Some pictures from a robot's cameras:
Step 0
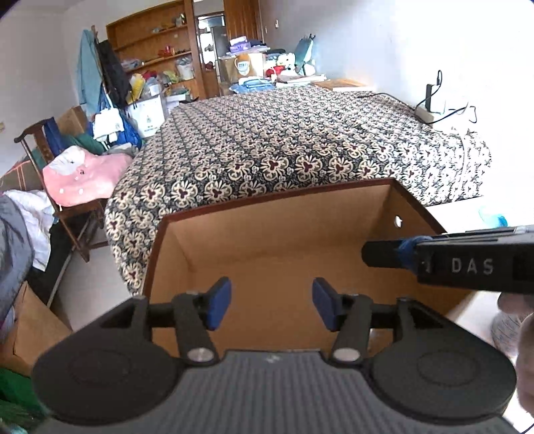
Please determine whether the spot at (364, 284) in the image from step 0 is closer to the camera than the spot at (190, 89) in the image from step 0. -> yes
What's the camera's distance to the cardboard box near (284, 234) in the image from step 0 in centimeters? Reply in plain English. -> The cardboard box near (284, 234) in the image from step 0 is at a depth of 34.6 cm.
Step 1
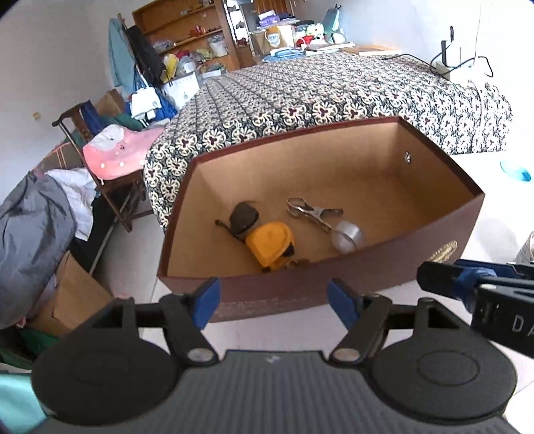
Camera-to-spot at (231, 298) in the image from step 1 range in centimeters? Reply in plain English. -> The estimated depth of the spot at (231, 298) in the image from step 1 from the camera is 21.1 cm.
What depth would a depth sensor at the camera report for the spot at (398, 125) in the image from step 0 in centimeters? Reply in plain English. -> The distance from the camera to the spot at (398, 125) in the image from step 0 comes out to 46.5 cm.
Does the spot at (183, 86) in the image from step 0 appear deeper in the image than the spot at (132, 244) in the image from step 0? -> yes
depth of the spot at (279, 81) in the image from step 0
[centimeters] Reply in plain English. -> The spot at (279, 81) in the image from step 0 sits 106.6 cm from the camera.
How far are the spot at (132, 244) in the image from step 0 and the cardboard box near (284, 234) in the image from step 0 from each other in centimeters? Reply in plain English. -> The direct distance between the spot at (132, 244) in the image from step 0 and the cardboard box near (284, 234) in the image from step 0 works out to 25.2 cm.
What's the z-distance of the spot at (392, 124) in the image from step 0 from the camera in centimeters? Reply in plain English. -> Measured from the camera, the spot at (392, 124) in the image from step 0 is 47.0 cm away.
